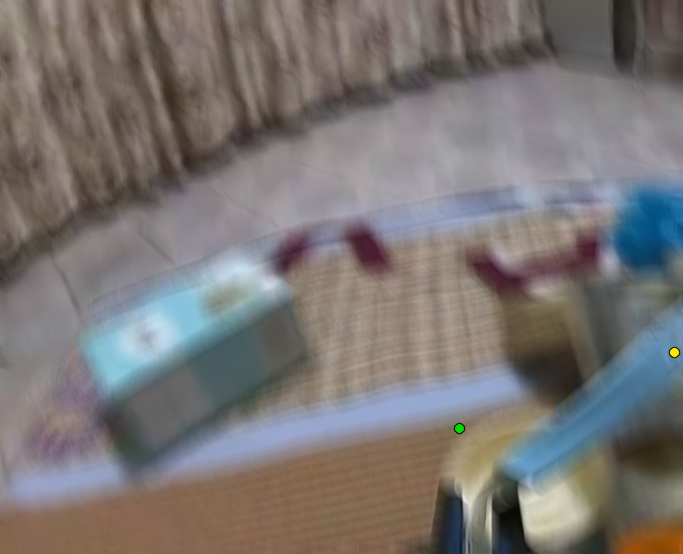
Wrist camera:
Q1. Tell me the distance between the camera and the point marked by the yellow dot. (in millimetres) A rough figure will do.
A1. 89

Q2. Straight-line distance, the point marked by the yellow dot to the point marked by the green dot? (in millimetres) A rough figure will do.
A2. 180

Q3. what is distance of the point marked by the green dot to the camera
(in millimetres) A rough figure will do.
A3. 260

